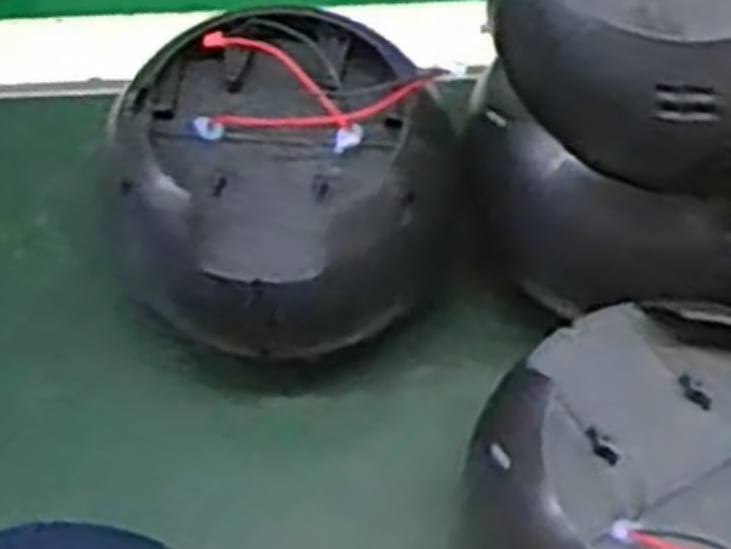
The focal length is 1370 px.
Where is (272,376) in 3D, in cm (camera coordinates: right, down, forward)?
(-3.6, 3.9, 53.1)

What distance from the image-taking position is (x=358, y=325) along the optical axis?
20.77 inches

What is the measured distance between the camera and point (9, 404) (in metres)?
0.54

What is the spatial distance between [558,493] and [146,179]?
0.576 feet

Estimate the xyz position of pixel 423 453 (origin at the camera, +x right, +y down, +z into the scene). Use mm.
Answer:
(21, 67, 521)

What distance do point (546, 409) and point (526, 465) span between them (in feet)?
0.06

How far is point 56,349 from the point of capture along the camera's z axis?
54.6 centimetres

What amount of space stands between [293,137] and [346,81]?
3.4 centimetres

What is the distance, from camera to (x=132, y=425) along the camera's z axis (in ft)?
1.75

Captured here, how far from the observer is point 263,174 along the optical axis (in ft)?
1.60

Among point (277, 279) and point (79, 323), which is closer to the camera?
point (277, 279)

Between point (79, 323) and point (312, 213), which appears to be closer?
point (312, 213)

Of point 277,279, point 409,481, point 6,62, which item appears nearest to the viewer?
point 277,279

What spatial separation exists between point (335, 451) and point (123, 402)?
0.281ft

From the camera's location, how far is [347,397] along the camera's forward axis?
1.732 feet

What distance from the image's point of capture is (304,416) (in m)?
0.53

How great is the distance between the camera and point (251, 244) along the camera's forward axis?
18.65 inches

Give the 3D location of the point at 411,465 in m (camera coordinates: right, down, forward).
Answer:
(0.017, 0.072, 0.521)

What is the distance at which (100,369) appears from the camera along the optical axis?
54.0 centimetres

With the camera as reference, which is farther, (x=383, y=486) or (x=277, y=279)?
(x=383, y=486)

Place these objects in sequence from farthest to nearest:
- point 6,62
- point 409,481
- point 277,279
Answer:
1. point 6,62
2. point 409,481
3. point 277,279

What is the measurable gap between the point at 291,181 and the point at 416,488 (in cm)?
12.5

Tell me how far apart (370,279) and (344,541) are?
9.8 centimetres
